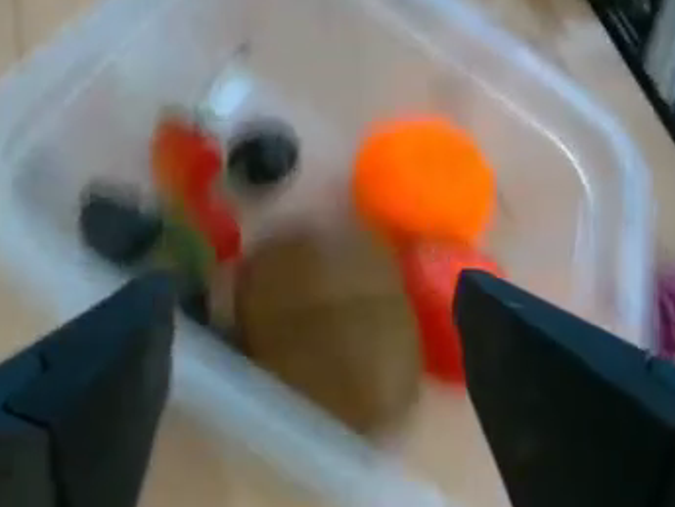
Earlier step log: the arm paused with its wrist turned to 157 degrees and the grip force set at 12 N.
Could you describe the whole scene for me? A clear plastic container sits on a light tan surface, with several blurry objects inside it: a round orange one, red ones, dark ones and a larger brown one. Two dark gripper fingers reach in from the bottom corners of the view. The picture is quite blurred, so fine details are hard to make out.
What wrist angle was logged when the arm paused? 157 degrees
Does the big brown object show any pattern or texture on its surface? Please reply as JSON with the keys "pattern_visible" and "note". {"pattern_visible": "unclear", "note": "It looks mostly plain brown with some lighter and darker areas, but the blur hides any fine texture"}
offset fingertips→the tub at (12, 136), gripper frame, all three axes Go 6.0 centimeters left, 2.0 centimeters up and 2.9 centimeters forward.
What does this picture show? It shows a blurry close view of a gripper over a see-through plastic container holding a few colorful objects.
